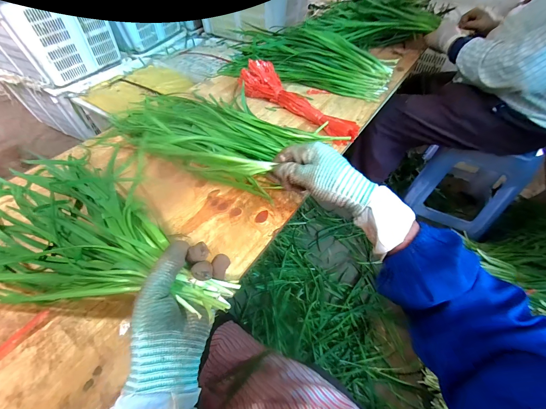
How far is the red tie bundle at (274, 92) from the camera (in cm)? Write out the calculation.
Edge pixels: (240, 71), (360, 127)
Real span ≈ 30.3 cm
Span in pixels = sqrt((360 - 240)^2 + (127 - 71)^2) = 132 px
Focal length ≈ 250 px
Distance from the camera = focal length * real span / span in pixels = 250 * 30.3 / 132 = 57.4 cm
